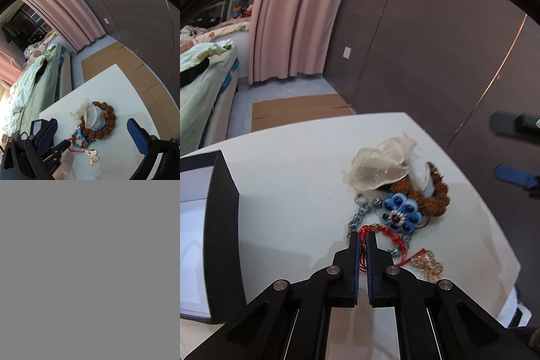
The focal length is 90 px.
the butterfly pendant at pixel (x=92, y=157) range from camera = 16.0 centimetres.
the pouch at pixel (x=92, y=118) range from camera = 18.5 centimetres.
the point at (x=89, y=101) range from camera = 20.3 centimetres.
the point at (x=85, y=38) range from camera = 133.1 centimetres.
the point at (x=27, y=78) range from camera = 102.4 centimetres.
the point at (x=89, y=68) range from camera = 110.8 centimetres.
3D dist the butterfly pendant at pixel (x=92, y=157) to the pouch at pixel (x=92, y=118) = 10.3 centimetres.
depth of the point at (x=75, y=162) = 17.3 centimetres.
